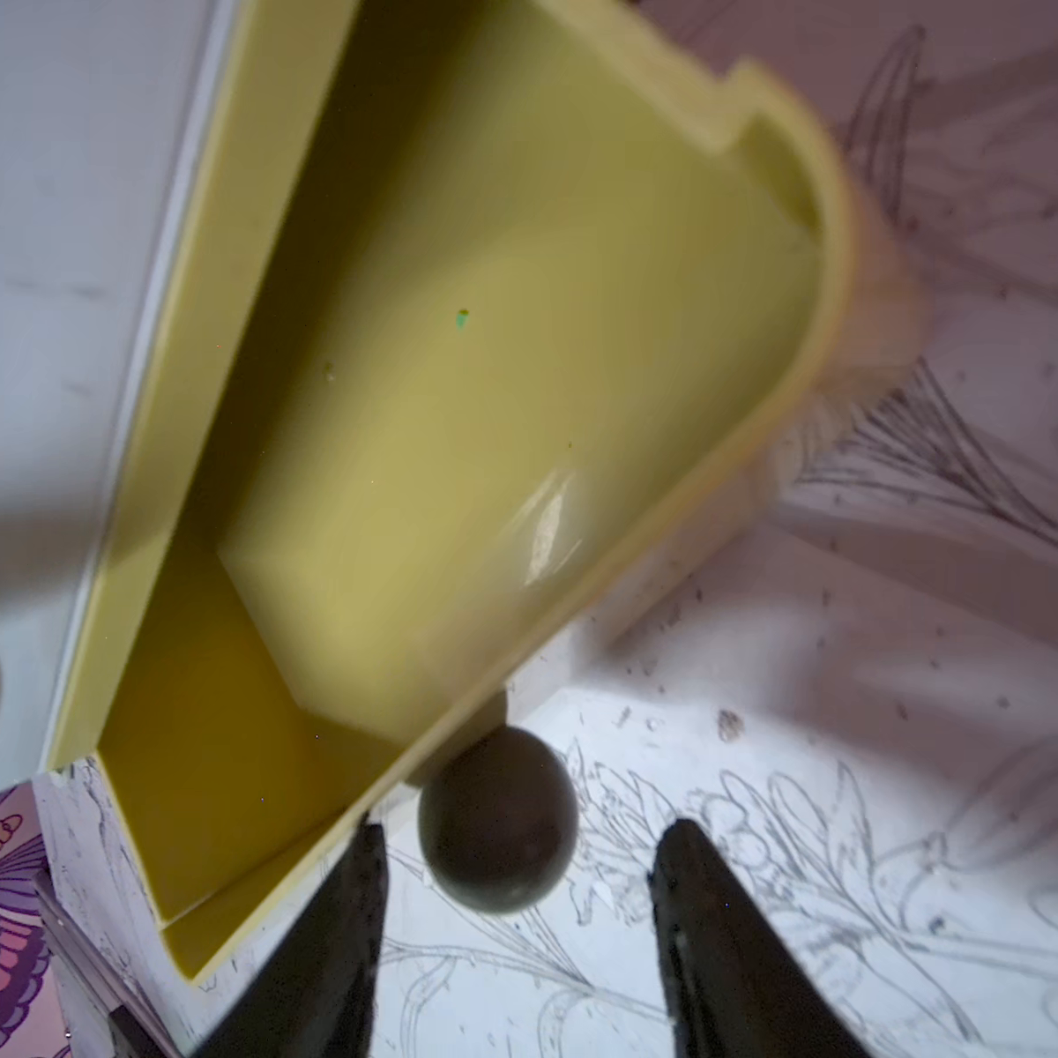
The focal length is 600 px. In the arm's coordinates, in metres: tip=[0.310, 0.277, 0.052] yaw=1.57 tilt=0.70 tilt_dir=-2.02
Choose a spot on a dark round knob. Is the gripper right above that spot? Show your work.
Dark round knob: pixel (498, 829)
Where the gripper would land: (561, 828)
Gap right in the image ≈ -0.009 m
Gap up in the image ≈ 0.000 m
Image right, in the arm's axes = (cos(yaw), sin(yaw)) = (cos(1.57), sin(1.57)) = (0.001, 1.000)
Image up, in the arm's axes = (-sin(yaw), cos(yaw)) = (-1.000, 0.001)
Move = gap right × image right + gap up × image up = -0.009 × (0.001, 1.000) + 0.000 × (-1.000, 0.001) = (0.000, -0.009) m
New position = tip + move = (0.310, 0.277) + (0.000, -0.009) = (0.310, 0.268) m
Length of the move = √(0.000² + (-0.009)²) = 0.009 m
Lined up (within 0.02 m)? 0.009 < 0.02, so yes
